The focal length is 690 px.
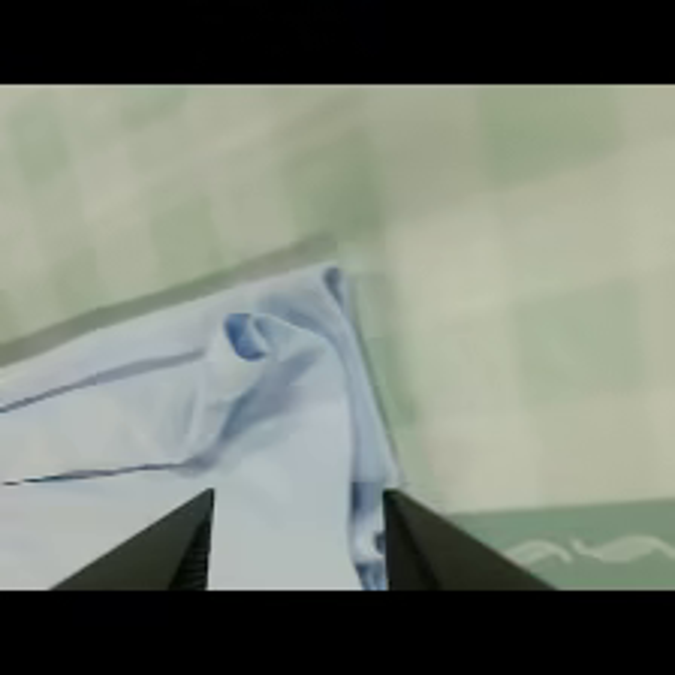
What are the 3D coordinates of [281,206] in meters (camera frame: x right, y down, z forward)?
(-0.005, -0.071, 0.290)

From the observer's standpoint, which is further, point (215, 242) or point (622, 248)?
point (215, 242)

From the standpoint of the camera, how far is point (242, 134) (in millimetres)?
288

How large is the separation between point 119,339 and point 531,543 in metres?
0.227

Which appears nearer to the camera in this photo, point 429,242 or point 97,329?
point 429,242

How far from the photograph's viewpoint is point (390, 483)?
300 mm

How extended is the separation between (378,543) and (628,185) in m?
0.179

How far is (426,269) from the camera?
0.866 feet

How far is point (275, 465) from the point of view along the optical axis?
0.334 m

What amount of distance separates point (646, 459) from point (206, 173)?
0.689ft

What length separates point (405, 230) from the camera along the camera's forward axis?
0.863ft

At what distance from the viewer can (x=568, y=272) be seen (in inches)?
9.31

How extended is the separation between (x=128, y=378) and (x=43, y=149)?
12.6 centimetres

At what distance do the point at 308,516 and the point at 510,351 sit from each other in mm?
129

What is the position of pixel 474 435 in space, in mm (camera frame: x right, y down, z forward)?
(72, 24, 273)

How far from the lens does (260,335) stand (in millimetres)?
316

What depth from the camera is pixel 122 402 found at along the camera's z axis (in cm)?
38.3

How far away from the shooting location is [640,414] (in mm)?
238

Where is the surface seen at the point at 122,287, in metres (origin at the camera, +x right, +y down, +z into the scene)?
(-0.089, -0.045, 0.357)

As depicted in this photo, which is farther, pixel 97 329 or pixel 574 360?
pixel 97 329

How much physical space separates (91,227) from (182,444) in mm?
122
